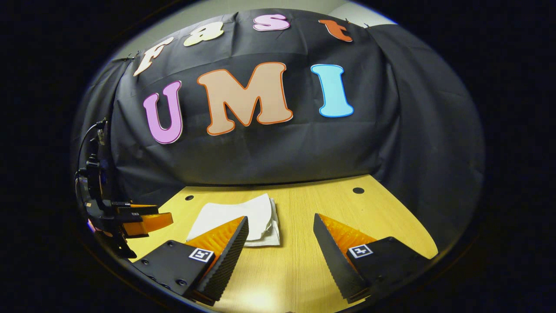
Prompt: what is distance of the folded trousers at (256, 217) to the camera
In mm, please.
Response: 395 mm

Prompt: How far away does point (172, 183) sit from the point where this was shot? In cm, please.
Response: 64.9 cm

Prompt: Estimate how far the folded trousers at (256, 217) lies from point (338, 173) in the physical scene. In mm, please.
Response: 453 mm

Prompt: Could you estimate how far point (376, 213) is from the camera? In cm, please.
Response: 36.7 cm

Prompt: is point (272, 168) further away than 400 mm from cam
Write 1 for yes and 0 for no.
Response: 1

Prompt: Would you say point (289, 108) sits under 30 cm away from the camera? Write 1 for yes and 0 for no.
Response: 0

